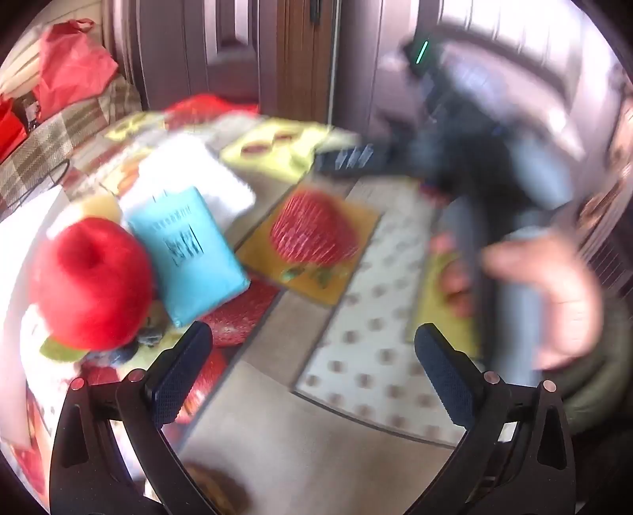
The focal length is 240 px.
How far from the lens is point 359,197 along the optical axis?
21.7 centimetres

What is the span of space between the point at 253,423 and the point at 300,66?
49.7 cm

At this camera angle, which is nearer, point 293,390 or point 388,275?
point 293,390

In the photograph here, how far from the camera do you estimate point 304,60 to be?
13.03 inches

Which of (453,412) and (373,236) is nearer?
(453,412)

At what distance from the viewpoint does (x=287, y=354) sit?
0.129 metres

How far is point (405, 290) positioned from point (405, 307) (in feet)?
0.043

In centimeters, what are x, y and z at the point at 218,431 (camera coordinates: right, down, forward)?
(-5.0, 9.0, 9.7)

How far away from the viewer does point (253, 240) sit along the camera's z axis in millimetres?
179

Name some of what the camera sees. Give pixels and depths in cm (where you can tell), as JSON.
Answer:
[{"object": "white cloth", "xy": [190, 174]}, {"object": "yellow sponge", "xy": [101, 206]}, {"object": "light blue tissue pack", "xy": [186, 254]}, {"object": "fruit-print table", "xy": [317, 436], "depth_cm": 10.0}, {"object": "red yarn ball", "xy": [89, 283]}]

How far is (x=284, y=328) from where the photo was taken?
0.456 ft

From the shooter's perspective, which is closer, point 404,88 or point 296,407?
point 296,407

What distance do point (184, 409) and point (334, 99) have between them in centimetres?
48.6

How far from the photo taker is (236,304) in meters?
0.146

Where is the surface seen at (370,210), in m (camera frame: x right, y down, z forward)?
(0.050, -0.043, 0.207)

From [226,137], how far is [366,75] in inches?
13.43

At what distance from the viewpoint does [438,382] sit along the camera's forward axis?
0.258 ft

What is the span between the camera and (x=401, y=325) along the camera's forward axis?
140 mm
